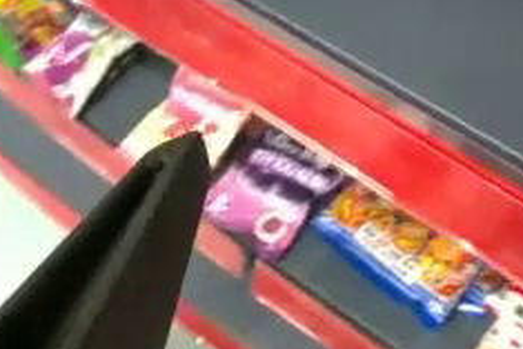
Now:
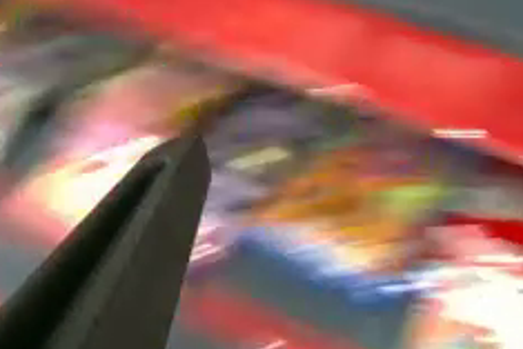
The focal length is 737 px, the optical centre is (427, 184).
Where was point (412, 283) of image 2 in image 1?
[465, 308]
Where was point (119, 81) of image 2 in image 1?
hidden
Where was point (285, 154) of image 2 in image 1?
hidden
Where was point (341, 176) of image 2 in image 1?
hidden
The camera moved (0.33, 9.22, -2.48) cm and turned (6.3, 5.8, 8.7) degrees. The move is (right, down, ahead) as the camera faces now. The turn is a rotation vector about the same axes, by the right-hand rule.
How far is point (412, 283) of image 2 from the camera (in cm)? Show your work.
Match in image 1: (465, 308)
Lens distortion: small
Corrected for the turn = (465, 308) rotated by (-6.3, -5.8, -8.7) degrees = (416, 391)
Disparity in y = 391 - 283 = 108 px
Pixels from centre = 391 - 184 = 207 px
Depth = (focal length × move down - pixels from centre × move ahead) / disparity = (737 × 9.22 - 207 × (-2.48)) / 108 = (6795.14 - (-513.36)) / 108 = 7308.5 / 108 = 67.7 cm
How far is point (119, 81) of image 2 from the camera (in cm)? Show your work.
Match in image 1: hidden, so can't triangulate
Estimated depth ≈ 81.8 cm
